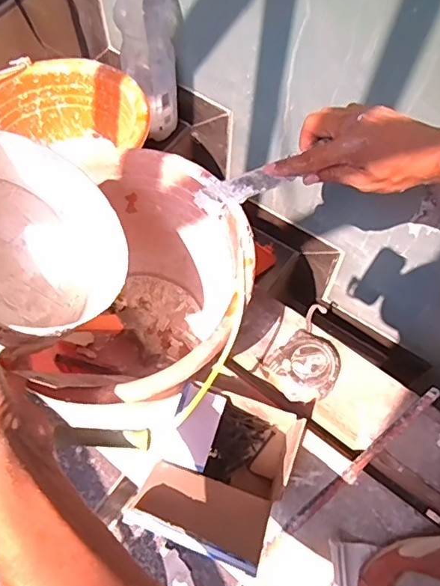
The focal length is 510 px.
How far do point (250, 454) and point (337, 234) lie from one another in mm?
477

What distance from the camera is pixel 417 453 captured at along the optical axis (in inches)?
24.21

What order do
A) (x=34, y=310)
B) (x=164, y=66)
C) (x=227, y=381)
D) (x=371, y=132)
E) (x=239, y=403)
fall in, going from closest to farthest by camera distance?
(x=34, y=310), (x=371, y=132), (x=239, y=403), (x=227, y=381), (x=164, y=66)

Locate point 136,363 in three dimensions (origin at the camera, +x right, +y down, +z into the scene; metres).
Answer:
(-0.107, 0.090, 0.648)

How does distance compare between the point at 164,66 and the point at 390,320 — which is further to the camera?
the point at 390,320

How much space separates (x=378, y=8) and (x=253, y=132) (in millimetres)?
315

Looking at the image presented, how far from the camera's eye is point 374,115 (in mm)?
517

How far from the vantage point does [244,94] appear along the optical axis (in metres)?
0.790

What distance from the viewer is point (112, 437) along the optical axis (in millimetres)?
385

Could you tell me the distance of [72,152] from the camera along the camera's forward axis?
0.798 metres

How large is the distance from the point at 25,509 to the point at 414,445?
19.21 inches

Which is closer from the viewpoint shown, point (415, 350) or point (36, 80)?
point (36, 80)

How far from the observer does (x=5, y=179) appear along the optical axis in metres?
0.457

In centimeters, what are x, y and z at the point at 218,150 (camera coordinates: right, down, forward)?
(-0.4, -26.7, 94.7)

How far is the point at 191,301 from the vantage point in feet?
2.246

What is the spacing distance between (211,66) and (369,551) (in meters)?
0.696

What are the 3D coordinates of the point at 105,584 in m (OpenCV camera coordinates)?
(-0.058, 0.148, 0.258)

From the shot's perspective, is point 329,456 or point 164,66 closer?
point 329,456

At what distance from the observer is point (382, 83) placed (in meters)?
0.630

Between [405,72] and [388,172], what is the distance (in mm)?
179

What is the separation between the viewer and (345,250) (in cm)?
94.8

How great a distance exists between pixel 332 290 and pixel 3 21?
2.571 feet

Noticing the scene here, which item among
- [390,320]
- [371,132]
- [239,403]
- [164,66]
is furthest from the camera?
[390,320]
